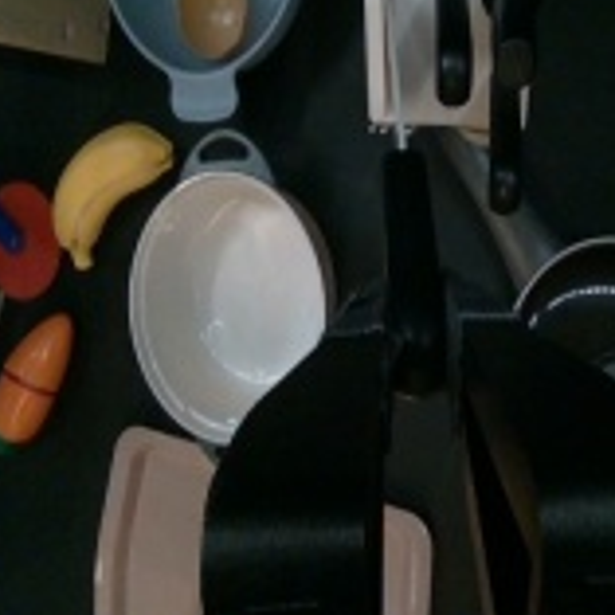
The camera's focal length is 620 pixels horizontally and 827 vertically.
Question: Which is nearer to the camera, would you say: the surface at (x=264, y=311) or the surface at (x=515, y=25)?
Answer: surface at (x=515, y=25)

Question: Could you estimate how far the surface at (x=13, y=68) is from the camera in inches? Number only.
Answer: 17.7

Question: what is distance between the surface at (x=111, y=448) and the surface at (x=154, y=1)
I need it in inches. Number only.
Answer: 9.3

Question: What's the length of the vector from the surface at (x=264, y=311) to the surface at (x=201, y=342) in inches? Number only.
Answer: 1.7

